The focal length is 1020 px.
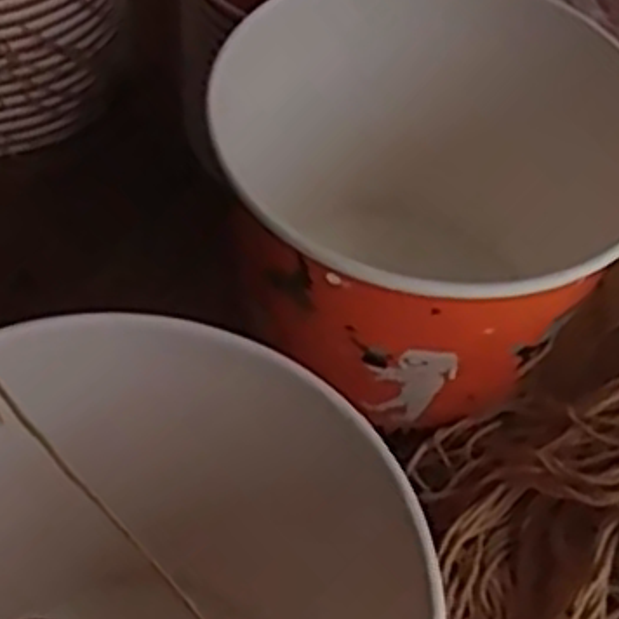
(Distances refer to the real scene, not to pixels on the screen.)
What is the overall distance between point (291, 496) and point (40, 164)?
0.280m

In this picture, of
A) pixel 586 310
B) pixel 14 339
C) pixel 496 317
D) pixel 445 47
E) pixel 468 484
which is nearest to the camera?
pixel 14 339

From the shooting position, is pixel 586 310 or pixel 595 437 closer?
pixel 595 437

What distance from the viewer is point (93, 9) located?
49.0 centimetres

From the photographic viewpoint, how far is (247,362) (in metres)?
0.285

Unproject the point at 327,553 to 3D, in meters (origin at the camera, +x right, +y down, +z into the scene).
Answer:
(0.005, 0.074, 0.314)

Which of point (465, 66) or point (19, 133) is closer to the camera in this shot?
point (465, 66)

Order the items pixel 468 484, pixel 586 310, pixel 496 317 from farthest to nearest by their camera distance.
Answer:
1. pixel 586 310
2. pixel 468 484
3. pixel 496 317

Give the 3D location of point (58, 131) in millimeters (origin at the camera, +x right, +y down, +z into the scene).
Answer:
(-131, -93, 526)

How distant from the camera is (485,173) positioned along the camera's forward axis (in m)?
0.458

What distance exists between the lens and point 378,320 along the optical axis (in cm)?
33.7

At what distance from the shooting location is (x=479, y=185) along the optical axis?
463 mm

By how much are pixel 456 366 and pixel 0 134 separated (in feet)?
0.927

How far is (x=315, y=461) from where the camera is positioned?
0.986 feet

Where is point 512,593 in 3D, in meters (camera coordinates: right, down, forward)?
(0.066, 0.092, 0.340)

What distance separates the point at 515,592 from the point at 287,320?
118 mm

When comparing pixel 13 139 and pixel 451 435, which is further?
pixel 13 139

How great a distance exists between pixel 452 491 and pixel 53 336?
15.9 cm

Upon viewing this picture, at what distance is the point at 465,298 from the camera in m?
0.315

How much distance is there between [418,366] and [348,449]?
0.067m

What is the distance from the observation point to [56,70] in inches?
19.58

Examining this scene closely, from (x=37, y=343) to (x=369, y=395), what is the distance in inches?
5.47

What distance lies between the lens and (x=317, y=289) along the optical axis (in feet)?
1.080
